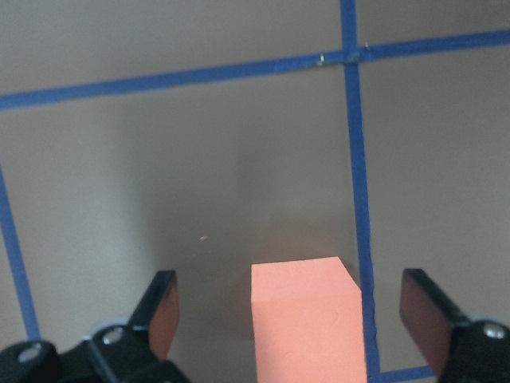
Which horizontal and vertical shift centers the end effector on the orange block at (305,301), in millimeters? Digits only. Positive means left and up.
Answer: -12, -30
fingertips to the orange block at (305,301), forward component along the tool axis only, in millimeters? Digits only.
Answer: 38
